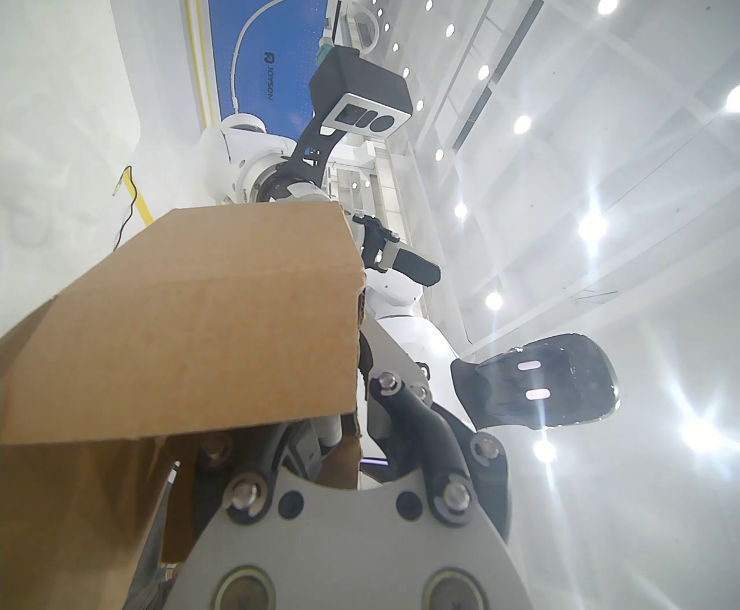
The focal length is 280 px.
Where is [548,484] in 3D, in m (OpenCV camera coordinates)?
(2.530, 2.264, 3.402)

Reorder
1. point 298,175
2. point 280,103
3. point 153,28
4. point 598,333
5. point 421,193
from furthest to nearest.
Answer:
point 421,193 → point 598,333 → point 280,103 → point 153,28 → point 298,175

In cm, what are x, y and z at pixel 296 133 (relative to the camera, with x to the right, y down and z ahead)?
(-61.6, -191.5, 294.0)

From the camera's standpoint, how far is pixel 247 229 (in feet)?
0.286

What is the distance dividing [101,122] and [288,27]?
8.840 ft

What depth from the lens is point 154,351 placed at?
55 mm

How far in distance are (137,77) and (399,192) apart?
5575 millimetres

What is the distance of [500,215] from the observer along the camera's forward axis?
434.4cm

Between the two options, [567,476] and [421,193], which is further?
[421,193]

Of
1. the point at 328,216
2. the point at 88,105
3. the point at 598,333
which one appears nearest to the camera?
the point at 328,216

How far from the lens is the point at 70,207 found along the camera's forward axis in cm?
34.6

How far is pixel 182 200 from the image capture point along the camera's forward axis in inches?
89.97

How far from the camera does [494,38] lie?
403.4cm

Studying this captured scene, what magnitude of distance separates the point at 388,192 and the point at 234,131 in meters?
6.670

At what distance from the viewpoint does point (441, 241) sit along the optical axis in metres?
5.375

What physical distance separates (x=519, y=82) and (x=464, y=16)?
1770 millimetres

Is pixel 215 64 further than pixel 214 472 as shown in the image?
Yes

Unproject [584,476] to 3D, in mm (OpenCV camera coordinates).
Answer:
(2716, 1963, 3048)

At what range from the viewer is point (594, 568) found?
281.6 centimetres

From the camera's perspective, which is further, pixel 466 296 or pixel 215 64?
pixel 466 296

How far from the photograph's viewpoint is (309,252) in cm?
7.0

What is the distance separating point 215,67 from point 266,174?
3166 mm

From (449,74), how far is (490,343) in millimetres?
4902
